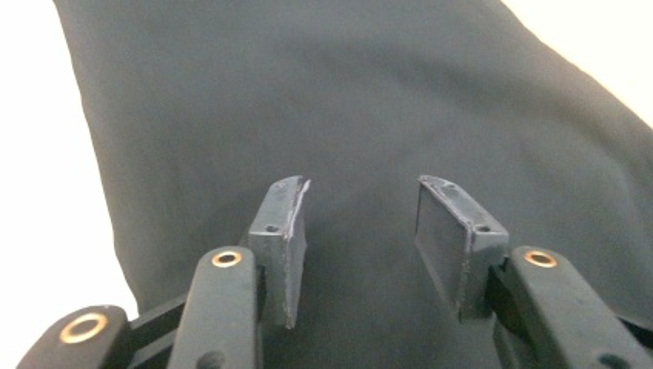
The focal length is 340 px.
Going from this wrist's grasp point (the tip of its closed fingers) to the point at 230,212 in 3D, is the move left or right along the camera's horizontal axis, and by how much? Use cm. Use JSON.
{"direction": "left", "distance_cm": 4.8}

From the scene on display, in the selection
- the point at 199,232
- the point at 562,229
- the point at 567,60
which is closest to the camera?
the point at 199,232

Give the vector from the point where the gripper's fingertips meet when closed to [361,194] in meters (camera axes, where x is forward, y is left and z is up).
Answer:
(0.039, -0.006, 0.003)

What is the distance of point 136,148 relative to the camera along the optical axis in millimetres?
139

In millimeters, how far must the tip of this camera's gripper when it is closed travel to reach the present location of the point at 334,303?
42

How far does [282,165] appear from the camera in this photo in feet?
0.501

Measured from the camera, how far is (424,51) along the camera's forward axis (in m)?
0.185

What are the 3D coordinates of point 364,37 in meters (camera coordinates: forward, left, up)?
(0.178, -0.020, 0.079)

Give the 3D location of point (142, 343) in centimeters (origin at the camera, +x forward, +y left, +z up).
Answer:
(6.4, 3.6, -3.1)

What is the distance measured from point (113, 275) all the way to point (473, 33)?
0.218 metres

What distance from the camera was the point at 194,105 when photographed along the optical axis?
15.4cm

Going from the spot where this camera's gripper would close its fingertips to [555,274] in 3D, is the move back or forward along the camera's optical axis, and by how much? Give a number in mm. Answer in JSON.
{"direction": "back", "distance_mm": 50}

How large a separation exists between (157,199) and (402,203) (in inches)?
4.10

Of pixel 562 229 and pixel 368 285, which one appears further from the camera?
pixel 562 229

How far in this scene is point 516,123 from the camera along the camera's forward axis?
18.7 centimetres

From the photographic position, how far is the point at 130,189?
12.3 cm

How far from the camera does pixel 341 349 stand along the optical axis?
121 millimetres

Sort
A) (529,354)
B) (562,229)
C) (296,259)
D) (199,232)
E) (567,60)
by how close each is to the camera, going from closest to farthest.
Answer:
(529,354), (296,259), (199,232), (562,229), (567,60)

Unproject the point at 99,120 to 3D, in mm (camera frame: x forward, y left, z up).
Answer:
(145, 99, 28)

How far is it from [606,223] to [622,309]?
0.042m

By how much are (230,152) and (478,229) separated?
0.107 meters

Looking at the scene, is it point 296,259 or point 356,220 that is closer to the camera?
point 296,259

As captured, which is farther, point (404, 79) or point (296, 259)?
point (404, 79)

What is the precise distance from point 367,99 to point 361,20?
0.046 metres

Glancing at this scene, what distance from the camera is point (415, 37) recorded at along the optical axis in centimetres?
18.7

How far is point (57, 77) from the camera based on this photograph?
0.486 ft

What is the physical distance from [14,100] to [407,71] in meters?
0.183
